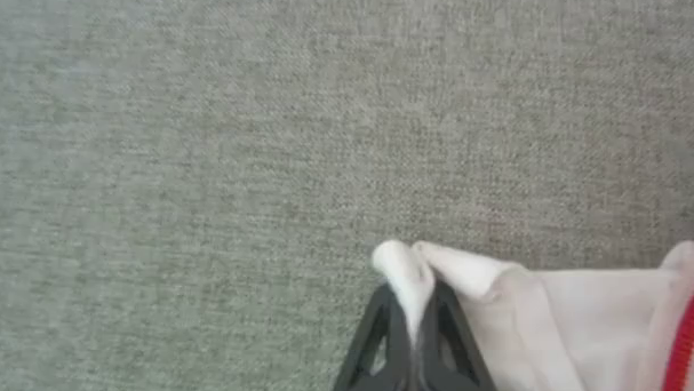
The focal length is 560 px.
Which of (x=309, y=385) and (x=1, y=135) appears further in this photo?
(x=1, y=135)

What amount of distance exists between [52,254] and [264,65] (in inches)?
2.37

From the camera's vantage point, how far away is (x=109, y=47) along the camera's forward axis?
145mm

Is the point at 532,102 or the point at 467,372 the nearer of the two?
the point at 467,372

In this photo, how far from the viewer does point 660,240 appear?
0.10 metres

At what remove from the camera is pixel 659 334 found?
0.297 feet

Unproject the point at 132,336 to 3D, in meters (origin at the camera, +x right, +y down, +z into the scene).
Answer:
(-0.042, 0.028, 0.117)

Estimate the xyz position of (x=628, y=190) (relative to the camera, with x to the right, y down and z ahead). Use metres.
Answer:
(0.058, -0.001, 0.110)

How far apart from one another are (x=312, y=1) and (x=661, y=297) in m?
0.10

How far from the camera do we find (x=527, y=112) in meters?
0.12

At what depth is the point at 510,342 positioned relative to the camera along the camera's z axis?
9.6cm

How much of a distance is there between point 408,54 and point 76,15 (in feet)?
0.27

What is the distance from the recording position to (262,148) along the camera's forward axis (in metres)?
0.13

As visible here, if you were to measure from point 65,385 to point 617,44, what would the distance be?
0.448 ft

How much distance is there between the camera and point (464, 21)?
132 millimetres

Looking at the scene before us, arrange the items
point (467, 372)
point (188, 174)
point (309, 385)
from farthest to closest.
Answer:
point (188, 174), point (309, 385), point (467, 372)

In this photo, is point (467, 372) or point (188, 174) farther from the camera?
point (188, 174)

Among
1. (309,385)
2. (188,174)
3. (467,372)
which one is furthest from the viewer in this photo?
(188,174)

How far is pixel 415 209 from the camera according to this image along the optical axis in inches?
4.56

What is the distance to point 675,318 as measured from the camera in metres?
0.09

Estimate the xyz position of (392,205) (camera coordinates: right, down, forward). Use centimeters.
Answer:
(0.9, 0.2, 11.7)

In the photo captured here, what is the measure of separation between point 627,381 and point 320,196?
0.226ft
